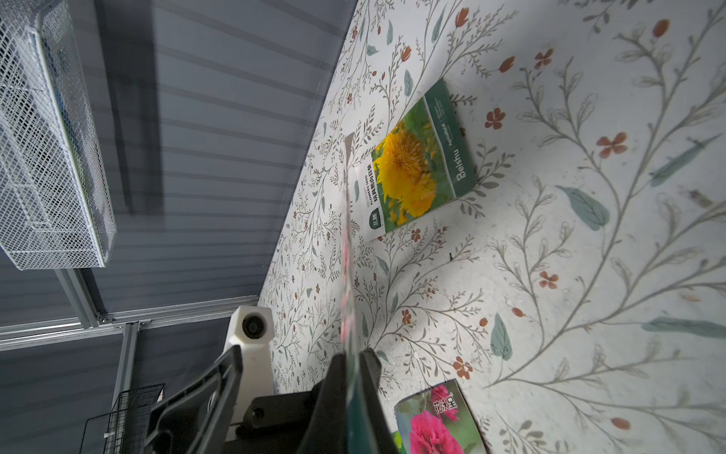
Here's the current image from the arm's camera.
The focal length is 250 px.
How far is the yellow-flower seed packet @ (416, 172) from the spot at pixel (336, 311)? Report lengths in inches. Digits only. 10.5
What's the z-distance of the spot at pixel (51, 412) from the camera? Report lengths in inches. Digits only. 23.8
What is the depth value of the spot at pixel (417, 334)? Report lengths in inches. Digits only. 11.1
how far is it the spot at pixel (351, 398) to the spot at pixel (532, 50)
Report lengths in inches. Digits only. 9.9
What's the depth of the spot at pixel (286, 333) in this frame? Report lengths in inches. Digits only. 25.9
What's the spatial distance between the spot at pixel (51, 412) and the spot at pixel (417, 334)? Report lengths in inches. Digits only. 35.6
